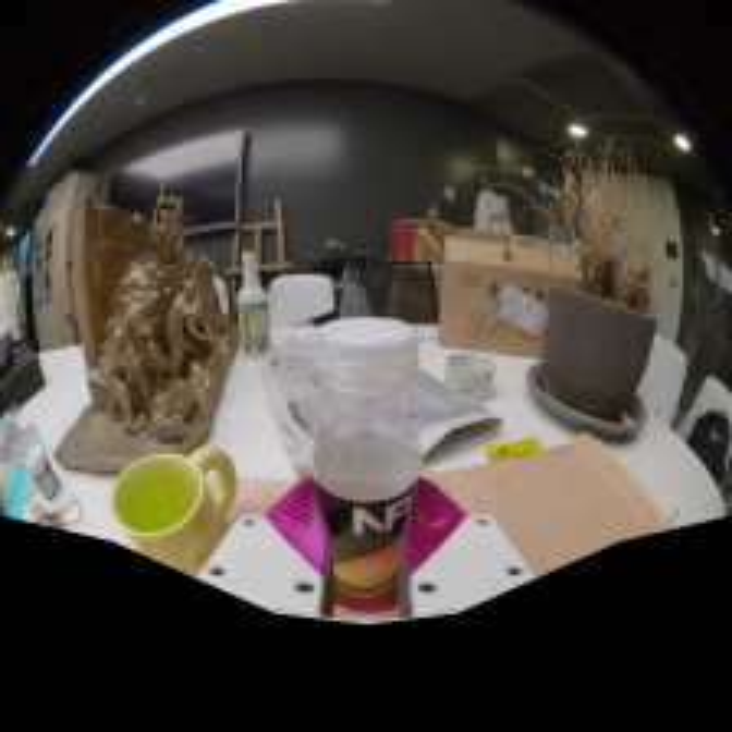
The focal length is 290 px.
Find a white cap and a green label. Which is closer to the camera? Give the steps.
White cap: pixel (354, 354), depth ≈ 8.5 cm
Green label: pixel (256, 334), depth ≈ 56.7 cm
Comparison: 8.5 < 56.7
Closer: white cap
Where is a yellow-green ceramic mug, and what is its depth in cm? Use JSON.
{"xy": [165, 504], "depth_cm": 16.0}
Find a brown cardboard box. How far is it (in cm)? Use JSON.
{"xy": [475, 272], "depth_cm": 60.2}
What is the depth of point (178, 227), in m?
0.407
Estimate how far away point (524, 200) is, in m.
2.354
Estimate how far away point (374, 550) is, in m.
0.110
